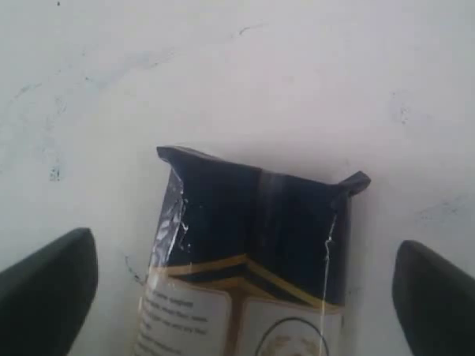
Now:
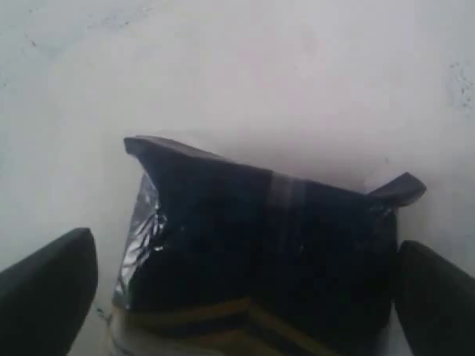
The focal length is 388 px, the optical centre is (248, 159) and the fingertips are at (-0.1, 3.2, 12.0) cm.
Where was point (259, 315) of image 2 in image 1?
[252, 264]
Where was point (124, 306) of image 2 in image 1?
[160, 263]
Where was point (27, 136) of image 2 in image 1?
[81, 147]
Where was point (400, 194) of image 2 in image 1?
[350, 184]
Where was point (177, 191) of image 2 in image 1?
[196, 183]
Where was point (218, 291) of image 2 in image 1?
[224, 251]
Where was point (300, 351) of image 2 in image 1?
[282, 292]
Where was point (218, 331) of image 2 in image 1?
[224, 278]
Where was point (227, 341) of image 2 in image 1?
[231, 285]
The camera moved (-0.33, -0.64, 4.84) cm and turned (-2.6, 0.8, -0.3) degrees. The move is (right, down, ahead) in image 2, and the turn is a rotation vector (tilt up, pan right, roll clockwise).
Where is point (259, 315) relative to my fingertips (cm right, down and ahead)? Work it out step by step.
In image 1: (252, 264)
Lens distortion: small
Corrected for the turn = (252, 264) rotated by (2.6, -0.8, 0.3) degrees = (246, 245)
Parallax in y = 245 - 315 = -70 px
Pixels from centre = 245 - 159 = 86 px
Depth = (focal length * move down - pixels from centre * move ahead) / parallax = (388 * (-0.64) - 86 * 4.84) / (-70) = (-248.32 - 416.24) / (-70) = -664.56 / (-70) = 9.5 cm
Right of the camera = (x - centre x) * depth / focal length = (259 - 248) * 9.5 / 388 = 0.3 cm
Down from the camera = (y - centre y) * depth / focal length = (315 - 159) * 9.5 / 388 = 3.8 cm
From the fingertips = (right, down, depth) - fingertips = (0.3, 3.8, 9.5) - (-0.1, 3.2, 12.0) = (0.4, 0.6, -2.5) cm
Between the fingers? maybe
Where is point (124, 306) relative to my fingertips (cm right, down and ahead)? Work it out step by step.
In image 1: (160, 263)
Lens distortion: small
Corrected for the turn = (160, 263) rotated by (2.6, -0.8, 0.3) degrees = (155, 244)
Parallax in y = 244 - 306 = -62 px
Pixels from centre = 244 - 159 = 85 px
Depth = (focal length * move down - pixels from centre * move ahead) / parallax = (388 * (-0.64) - 85 * 4.84) / (-62) = (-248.32 - 411.4) / (-62) = -659.72 / (-62) = 10.6 cm
Right of the camera = (x - centre x) * depth / focal length = (124 - 248) * 10.6 / 388 = -3.4 cm
Down from the camera = (y - centre y) * depth / focal length = (306 - 159) * 10.6 / 388 = 4.0 cm
From the fingertips = (right, down, depth) - fingertips = (-3.4, 4.0, 10.6) - (-0.1, 3.2, 12.0) = (-3.3, 0.8, -1.4) cm
Between the fingers? maybe
